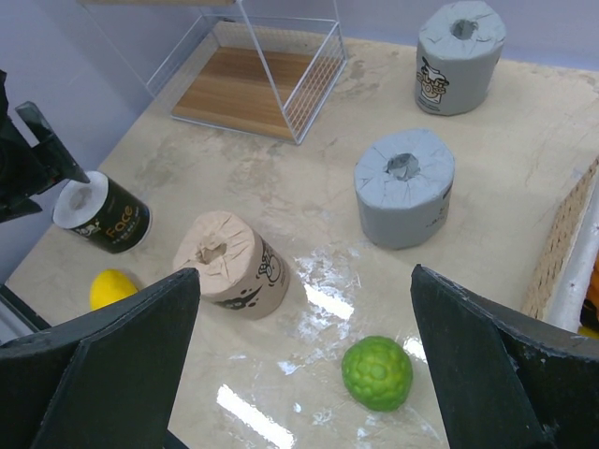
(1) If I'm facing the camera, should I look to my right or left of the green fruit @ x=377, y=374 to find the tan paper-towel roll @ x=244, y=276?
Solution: right
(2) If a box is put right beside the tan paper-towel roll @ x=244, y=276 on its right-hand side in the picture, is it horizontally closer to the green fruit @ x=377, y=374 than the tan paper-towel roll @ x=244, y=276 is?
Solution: yes
